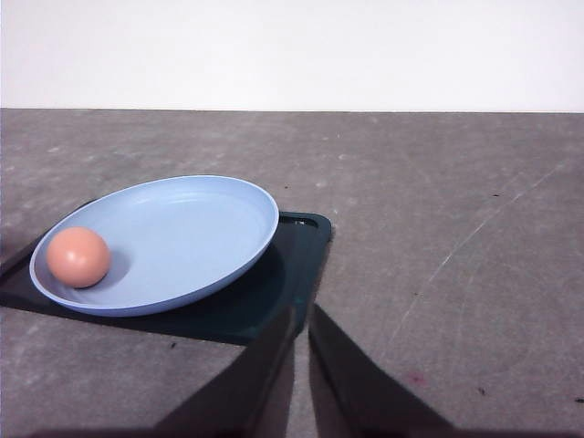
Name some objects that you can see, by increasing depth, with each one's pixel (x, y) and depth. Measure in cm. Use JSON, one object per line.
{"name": "orange ball", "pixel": [78, 256], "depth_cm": 30.6}
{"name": "black tray", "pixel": [286, 274], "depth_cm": 33.6}
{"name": "light blue oval plate", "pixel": [173, 243], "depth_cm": 37.1}

